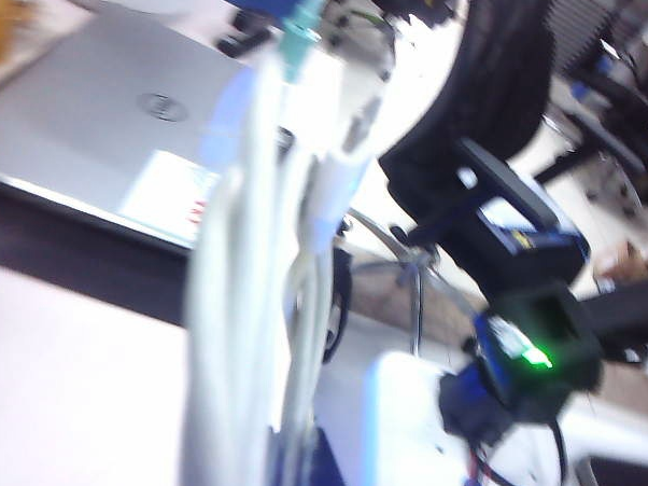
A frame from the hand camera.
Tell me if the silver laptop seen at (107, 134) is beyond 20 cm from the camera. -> yes
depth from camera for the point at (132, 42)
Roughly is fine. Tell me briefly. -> About 53 cm from the camera.
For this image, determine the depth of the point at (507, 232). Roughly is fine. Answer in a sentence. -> Its depth is about 112 cm.
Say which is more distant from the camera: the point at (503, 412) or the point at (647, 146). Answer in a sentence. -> The point at (647, 146) is deeper.
